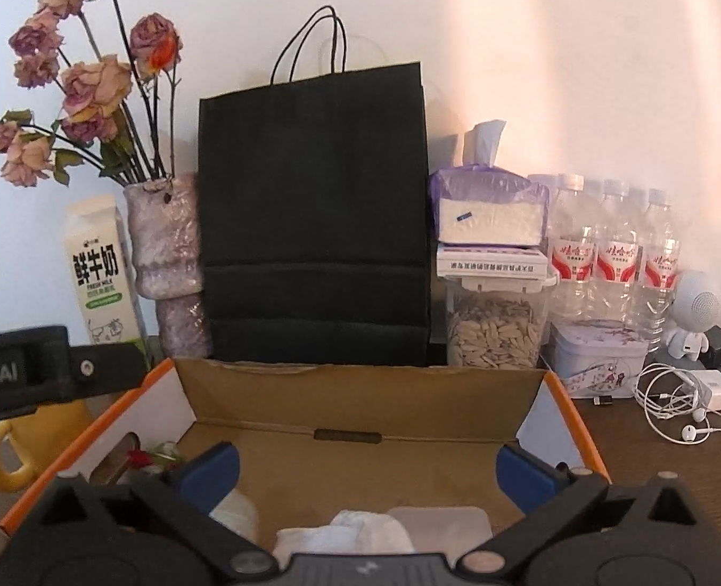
- Which is at a greater distance from the camera, the crumpled white cloth at (362, 533) or the seed jar at (496, 331)?
Options: the seed jar | the crumpled white cloth
- the seed jar
- How far is the rose at (141, 457) away from the seed jar at (496, 331)?
Options: 340 mm | 573 mm
- 340 mm
- camera to point (567, 384) distance pls
Options: 542 mm | 359 mm
- 359 mm
- what's the real distance point (631, 444) to the crumpled white cloth at (362, 533)
Options: 194 mm | 275 mm | 136 mm | 96 mm
- 275 mm
- Point (517, 96) from point (545, 173), distance?
Options: 153 mm | 104 mm
- 104 mm
- What's the depth of the rose at (141, 457) in this frame?
Options: 248 mm | 125 mm
- 248 mm
- Is point (425, 164) further back in the scene than point (277, 337)?
Options: Yes | No
- No
- Tell me the distance from the viewpoint to point (517, 96).
Options: 418 mm | 657 mm
- 418 mm
